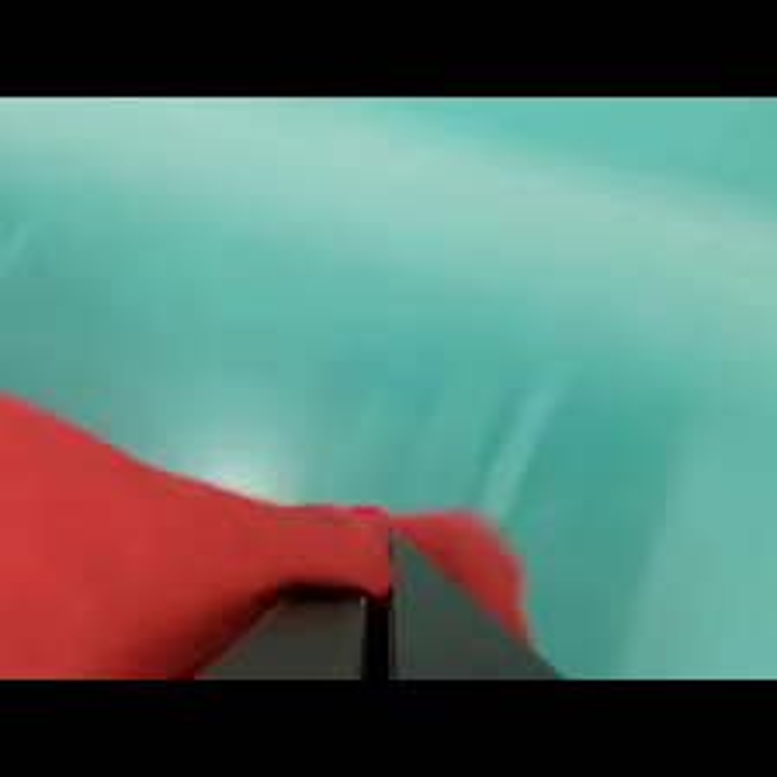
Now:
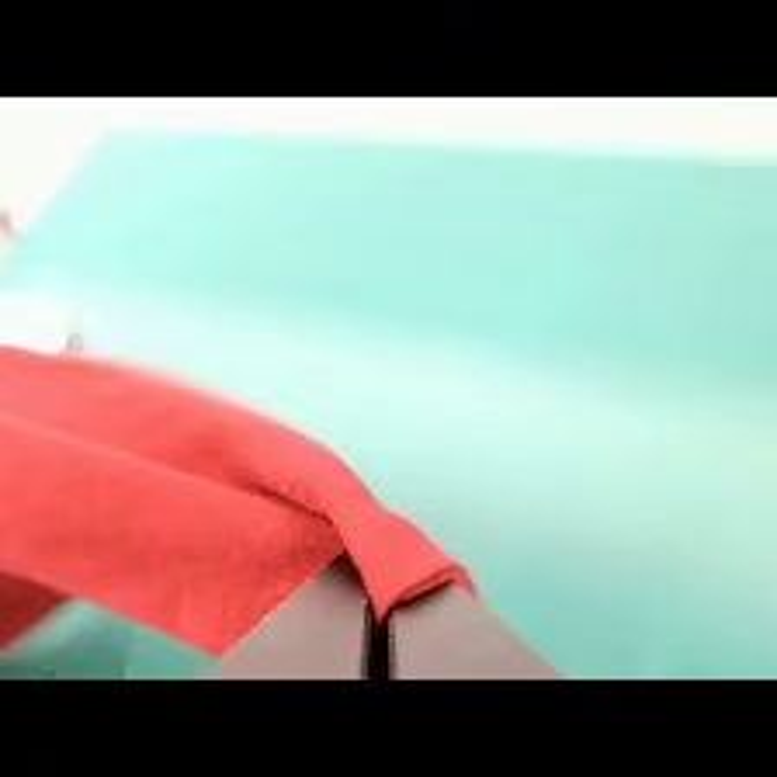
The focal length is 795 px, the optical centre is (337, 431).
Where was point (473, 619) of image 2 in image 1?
on the gripper
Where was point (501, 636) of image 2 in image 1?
on the gripper
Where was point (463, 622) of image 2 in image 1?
on the gripper
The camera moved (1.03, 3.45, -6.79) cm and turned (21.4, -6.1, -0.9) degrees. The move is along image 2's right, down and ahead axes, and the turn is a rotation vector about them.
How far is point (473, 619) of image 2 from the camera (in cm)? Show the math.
Same point in image 1: it moves with the camera, so can't triangulate
Depth by eye ~ 12.4 cm
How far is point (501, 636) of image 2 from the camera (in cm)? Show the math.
Same point in image 1: it moves with the camera, so can't triangulate
Depth by eye ~ 11.6 cm
